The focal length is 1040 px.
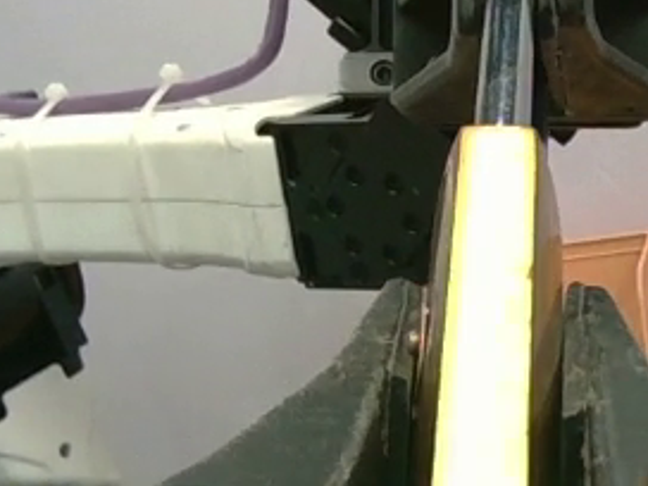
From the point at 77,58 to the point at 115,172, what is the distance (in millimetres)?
412

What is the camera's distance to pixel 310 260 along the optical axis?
352mm

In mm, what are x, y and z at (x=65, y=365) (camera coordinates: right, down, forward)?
(-111, 54, 499)

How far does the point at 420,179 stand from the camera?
0.319m

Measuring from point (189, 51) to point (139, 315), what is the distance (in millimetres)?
207

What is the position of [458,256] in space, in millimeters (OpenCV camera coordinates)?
(16, 2, 121)

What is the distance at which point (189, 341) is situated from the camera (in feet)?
2.711

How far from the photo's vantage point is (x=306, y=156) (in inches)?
13.34

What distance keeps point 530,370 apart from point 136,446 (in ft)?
2.582

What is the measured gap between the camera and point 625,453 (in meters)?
0.081

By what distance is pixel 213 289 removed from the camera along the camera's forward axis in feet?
2.654

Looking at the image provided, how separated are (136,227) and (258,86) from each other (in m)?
0.368

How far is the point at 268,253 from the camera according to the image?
0.362 metres

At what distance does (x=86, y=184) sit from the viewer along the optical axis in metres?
0.402

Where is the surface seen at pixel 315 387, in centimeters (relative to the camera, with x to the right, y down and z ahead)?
(0.0, 1.4, 10.5)

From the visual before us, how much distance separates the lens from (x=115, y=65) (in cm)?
77.4
